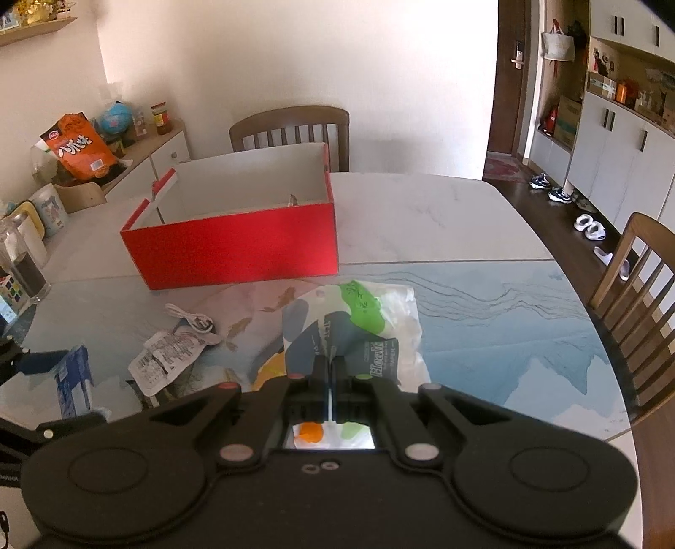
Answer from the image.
(1) camera to point (106, 363) distance pls
Answer in inches.
Solution: 12.5 in
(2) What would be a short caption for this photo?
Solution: Robot grippers at a dining table
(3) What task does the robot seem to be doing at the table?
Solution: Packing items into a box
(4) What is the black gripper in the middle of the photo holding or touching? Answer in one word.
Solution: Bag
